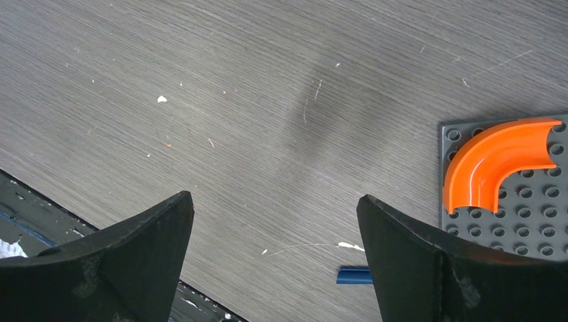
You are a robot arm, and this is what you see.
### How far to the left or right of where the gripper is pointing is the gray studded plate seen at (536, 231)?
right by 0.200 m

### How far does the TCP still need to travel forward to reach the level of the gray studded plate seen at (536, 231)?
0.019 m

